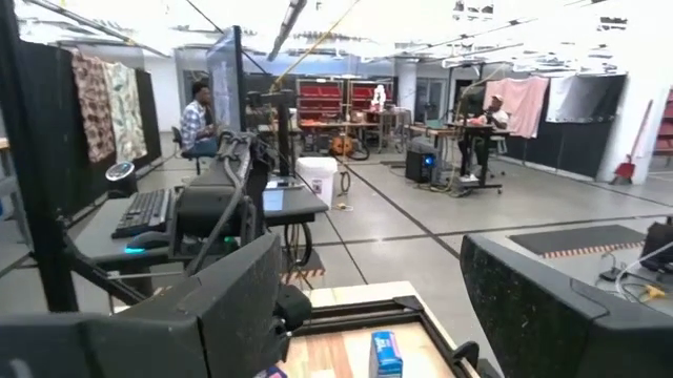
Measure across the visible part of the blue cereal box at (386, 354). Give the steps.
True size ≈ 4.9 cm
Edges: (370, 354), (400, 354)
Size in the image = 400 - 370 = 30 px
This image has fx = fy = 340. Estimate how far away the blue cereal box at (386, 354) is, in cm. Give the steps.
Depth = focal length * true size / size in the image = 340 * 4.9 / 30 = 55.5 cm
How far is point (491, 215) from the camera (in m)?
3.876
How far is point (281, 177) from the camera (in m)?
1.506
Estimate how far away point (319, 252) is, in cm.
298.7
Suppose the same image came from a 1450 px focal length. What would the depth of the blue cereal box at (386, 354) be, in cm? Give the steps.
Depth = focal length * true size / size in the image = 1450 * 4.9 / 30 = 236.8 cm
